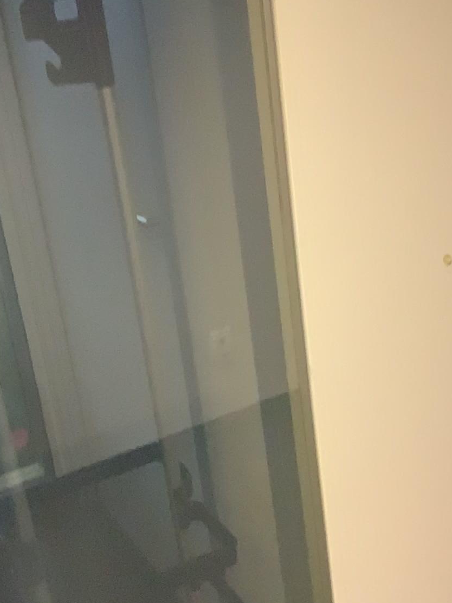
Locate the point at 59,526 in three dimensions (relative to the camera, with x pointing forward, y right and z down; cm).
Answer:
(257, -50, 67)

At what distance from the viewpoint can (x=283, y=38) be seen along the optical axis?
3.18ft

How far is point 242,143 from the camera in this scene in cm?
103

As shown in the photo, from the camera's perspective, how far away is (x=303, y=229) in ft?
3.44

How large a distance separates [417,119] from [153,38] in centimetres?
47

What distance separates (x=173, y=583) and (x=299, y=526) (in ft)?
3.39

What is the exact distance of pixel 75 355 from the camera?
7.93 feet

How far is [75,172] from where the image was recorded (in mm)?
2055

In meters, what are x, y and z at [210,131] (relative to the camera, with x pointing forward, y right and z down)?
(1.29, -0.02, -0.25)

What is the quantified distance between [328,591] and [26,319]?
1.64m

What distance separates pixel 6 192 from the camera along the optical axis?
8.06 feet

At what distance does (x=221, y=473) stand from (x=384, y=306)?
0.59 metres

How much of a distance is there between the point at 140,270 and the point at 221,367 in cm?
36

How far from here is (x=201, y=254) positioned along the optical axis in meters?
1.44

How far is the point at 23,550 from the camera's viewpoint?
94.9 inches

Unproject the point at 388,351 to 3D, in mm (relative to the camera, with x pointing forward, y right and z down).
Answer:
(1167, 215, 66)

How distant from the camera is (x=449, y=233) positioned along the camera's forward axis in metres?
1.17
